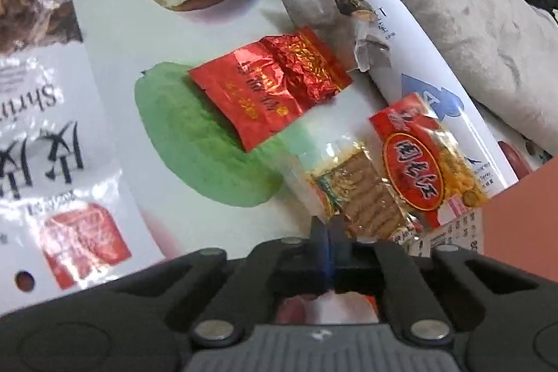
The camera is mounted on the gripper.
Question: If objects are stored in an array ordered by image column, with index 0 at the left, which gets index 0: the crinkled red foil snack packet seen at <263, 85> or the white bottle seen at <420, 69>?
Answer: The crinkled red foil snack packet

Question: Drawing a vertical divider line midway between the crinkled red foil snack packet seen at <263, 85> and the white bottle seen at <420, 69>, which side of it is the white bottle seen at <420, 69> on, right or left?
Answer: Right

